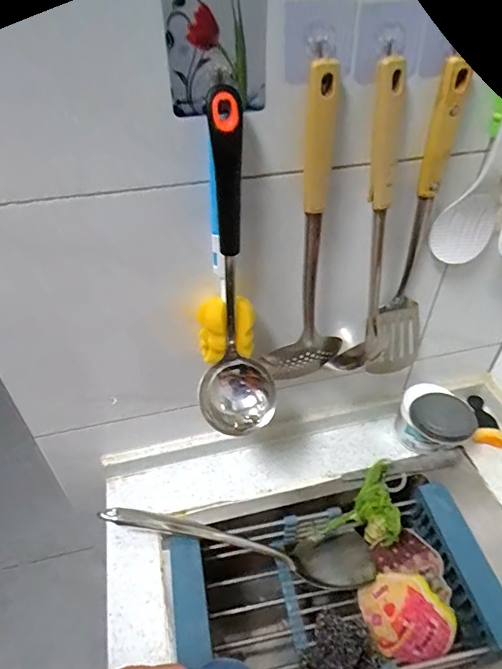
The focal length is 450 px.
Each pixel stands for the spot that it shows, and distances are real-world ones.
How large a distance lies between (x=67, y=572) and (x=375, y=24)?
1.511 metres

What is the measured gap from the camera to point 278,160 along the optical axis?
40.9 cm

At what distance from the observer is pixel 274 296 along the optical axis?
0.538 m

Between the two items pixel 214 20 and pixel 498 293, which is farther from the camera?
pixel 498 293

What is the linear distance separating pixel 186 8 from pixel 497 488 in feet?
2.164

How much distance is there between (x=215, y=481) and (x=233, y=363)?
22.2cm

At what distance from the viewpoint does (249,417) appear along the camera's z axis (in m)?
0.496

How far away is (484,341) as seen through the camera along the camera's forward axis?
0.673 metres

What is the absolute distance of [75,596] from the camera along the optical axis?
1.314 metres

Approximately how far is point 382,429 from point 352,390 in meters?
0.088

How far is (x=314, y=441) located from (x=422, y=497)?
16.6 cm

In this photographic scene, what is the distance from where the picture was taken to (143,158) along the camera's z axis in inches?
18.19

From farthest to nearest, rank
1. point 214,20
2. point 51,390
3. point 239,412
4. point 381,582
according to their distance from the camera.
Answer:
1. point 51,390
2. point 381,582
3. point 239,412
4. point 214,20

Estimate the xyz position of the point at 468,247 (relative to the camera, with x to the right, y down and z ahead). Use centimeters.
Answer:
(24.7, -9.9, 51.4)

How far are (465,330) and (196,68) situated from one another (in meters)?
0.498

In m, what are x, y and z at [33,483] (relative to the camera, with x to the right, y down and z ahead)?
(-0.707, 0.482, 1.466)

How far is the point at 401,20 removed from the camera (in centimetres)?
35.1

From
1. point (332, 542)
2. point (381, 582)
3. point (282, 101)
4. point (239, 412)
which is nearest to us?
point (282, 101)

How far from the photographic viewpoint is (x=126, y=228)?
43.0cm

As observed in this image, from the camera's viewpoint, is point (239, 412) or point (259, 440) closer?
point (239, 412)

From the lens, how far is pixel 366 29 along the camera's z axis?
0.350m

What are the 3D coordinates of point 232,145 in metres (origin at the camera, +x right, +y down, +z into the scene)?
(-0.015, -0.148, 0.353)

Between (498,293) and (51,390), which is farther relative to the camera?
(51,390)
